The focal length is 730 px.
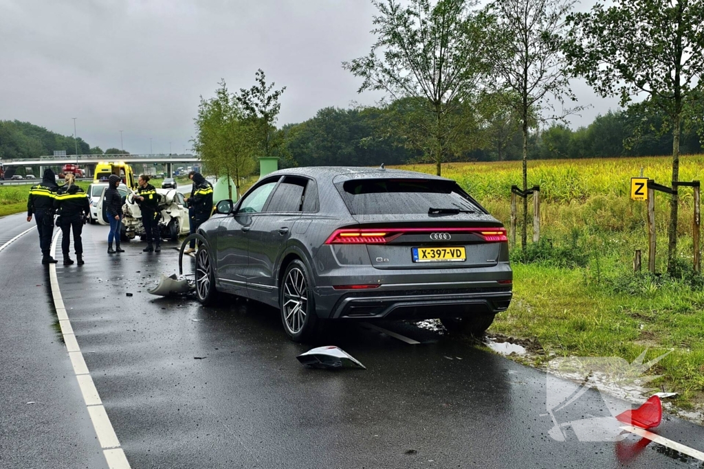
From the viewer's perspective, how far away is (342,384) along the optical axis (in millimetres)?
5750

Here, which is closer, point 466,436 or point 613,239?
point 466,436

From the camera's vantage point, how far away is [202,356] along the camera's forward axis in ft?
22.1

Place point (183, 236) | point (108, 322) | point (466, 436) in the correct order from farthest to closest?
point (183, 236)
point (108, 322)
point (466, 436)

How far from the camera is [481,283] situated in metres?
6.63

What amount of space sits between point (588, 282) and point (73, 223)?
1067 cm

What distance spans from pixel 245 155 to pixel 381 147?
9.05 metres

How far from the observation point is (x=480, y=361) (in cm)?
648

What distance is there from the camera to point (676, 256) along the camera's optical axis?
9945mm

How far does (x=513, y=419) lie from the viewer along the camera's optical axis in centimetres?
483

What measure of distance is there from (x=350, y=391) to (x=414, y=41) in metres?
12.5

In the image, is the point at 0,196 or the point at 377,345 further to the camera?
the point at 0,196

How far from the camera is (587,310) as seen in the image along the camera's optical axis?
8445mm

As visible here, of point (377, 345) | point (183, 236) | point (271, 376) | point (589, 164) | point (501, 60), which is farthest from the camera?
point (589, 164)

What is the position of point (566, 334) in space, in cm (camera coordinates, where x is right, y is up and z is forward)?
(218, -101, 739)

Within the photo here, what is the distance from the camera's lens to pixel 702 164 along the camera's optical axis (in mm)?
24375

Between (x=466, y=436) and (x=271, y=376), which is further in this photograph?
(x=271, y=376)

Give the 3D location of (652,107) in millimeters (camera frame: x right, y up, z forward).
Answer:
(4040, 1712, 9812)

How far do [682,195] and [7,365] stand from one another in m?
16.8

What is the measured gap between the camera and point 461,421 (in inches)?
188

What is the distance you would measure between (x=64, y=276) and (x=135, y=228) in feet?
27.1

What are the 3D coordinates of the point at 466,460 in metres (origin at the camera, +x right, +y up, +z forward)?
(0.64, -1.27, 4.09)

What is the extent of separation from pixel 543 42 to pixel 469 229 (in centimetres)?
753
